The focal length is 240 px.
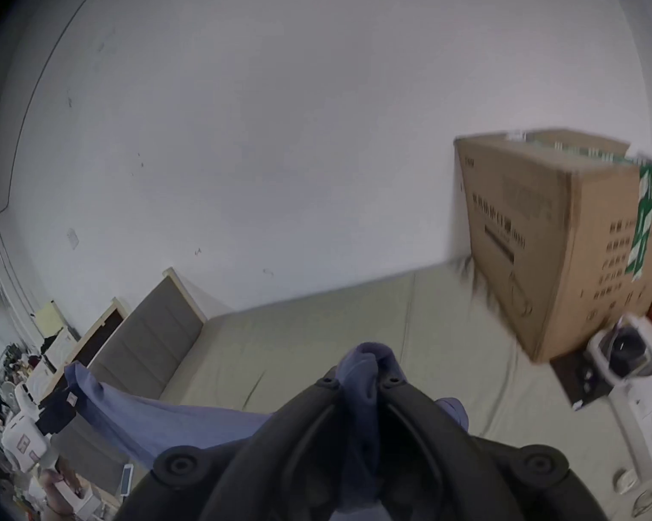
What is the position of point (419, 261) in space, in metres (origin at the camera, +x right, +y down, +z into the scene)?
(0.417, 0.005, 1.035)

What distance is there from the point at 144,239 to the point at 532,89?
2.08 m

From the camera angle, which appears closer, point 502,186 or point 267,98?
point 502,186

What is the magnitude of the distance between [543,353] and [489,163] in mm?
554

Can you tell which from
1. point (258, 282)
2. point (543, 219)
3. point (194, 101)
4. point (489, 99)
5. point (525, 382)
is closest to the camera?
point (543, 219)

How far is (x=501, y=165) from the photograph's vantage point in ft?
1.59

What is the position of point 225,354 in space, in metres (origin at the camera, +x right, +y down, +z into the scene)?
(-0.471, 0.424, 1.012)

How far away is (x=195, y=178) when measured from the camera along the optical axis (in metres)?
0.99

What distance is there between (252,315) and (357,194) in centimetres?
80.8

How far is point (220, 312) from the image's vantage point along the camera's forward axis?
4.505 feet

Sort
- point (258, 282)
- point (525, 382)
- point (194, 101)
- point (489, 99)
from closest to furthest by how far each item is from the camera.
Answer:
1. point (525, 382)
2. point (489, 99)
3. point (194, 101)
4. point (258, 282)

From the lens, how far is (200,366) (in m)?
1.00

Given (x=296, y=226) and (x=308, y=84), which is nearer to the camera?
(x=308, y=84)

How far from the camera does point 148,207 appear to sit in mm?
1101

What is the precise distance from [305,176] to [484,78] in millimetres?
816

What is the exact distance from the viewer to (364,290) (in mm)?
1052

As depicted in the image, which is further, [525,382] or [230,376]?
[230,376]

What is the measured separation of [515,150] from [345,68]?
64.1 cm

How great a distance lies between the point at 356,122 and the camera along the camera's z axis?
0.80 metres

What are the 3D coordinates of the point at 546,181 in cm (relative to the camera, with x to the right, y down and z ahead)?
(40.5, -15.6, 30.9)

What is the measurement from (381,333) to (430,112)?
0.82 metres

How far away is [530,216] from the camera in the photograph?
406mm

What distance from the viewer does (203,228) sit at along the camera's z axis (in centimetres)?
111.3
